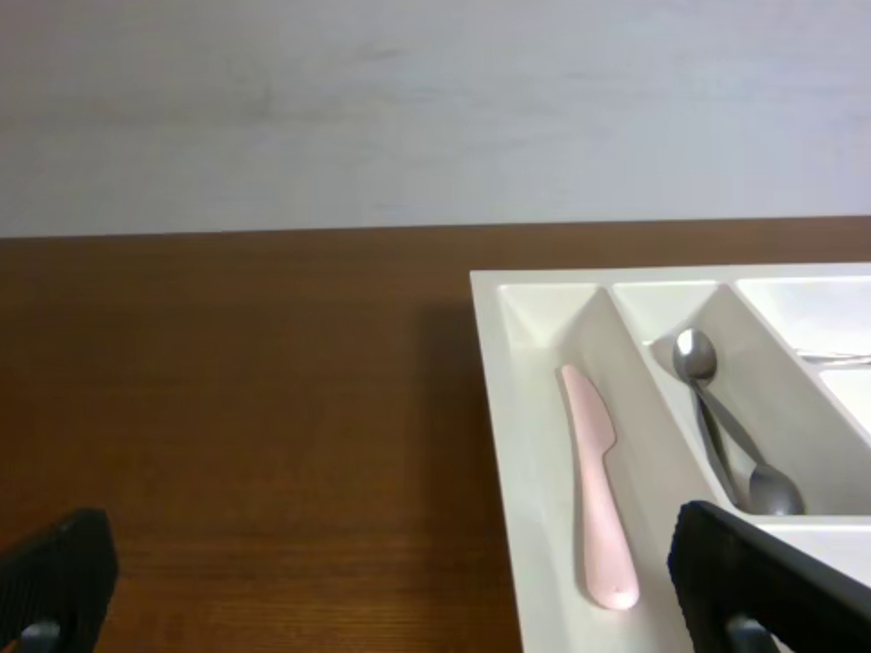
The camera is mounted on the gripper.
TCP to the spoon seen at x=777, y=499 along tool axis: 15.8 cm.
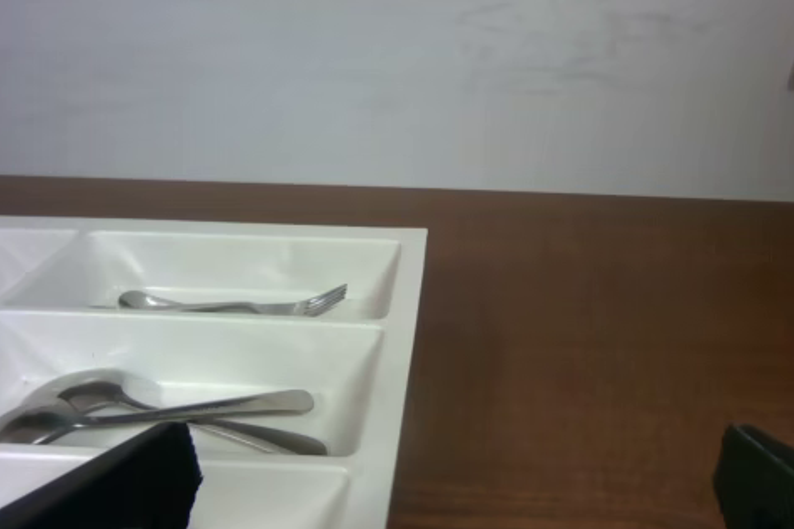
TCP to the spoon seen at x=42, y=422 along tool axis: 16.0 cm.
